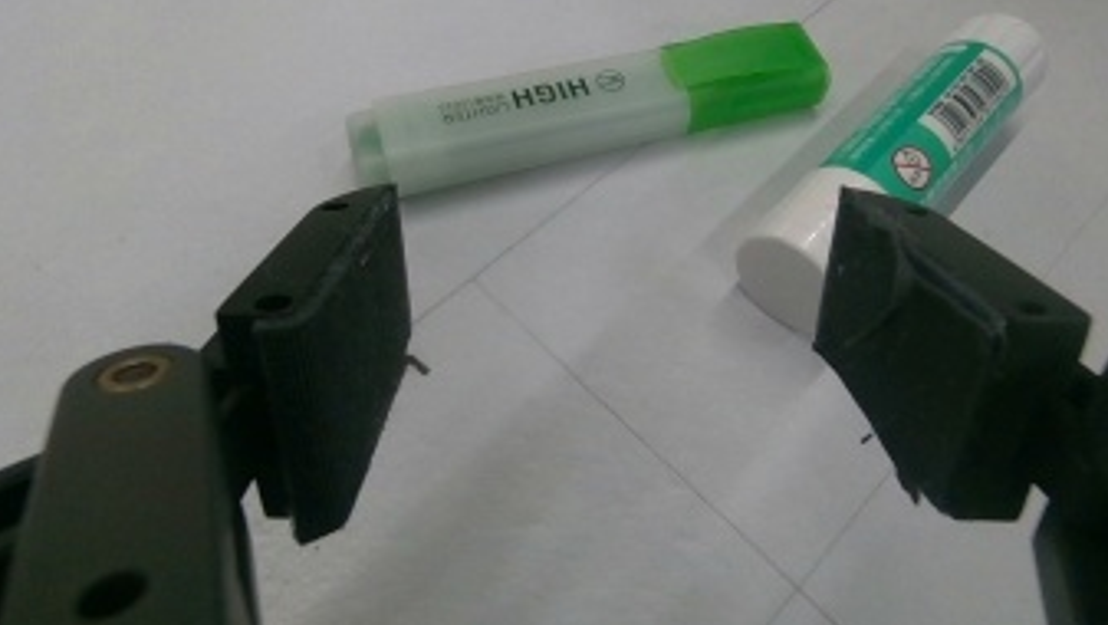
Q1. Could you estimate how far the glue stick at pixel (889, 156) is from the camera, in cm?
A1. 15.0cm

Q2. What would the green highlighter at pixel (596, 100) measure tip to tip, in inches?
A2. 4.7in

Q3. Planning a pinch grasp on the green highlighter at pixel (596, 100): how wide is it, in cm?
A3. 2.3cm

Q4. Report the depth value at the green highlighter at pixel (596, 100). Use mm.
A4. 172mm

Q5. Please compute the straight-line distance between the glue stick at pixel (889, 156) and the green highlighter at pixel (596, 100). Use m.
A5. 0.067m

